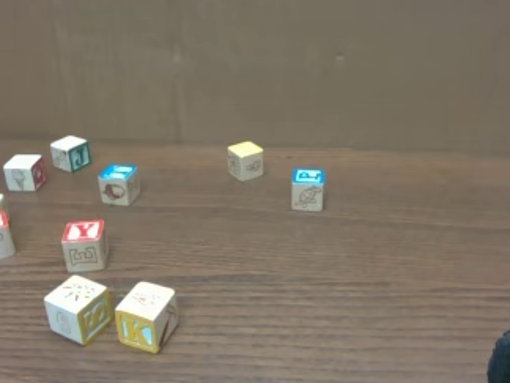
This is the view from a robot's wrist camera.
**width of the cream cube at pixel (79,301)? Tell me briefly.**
I'd put it at 0.047 m.

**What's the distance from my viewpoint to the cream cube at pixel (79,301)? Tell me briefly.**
The depth is 0.335 m.

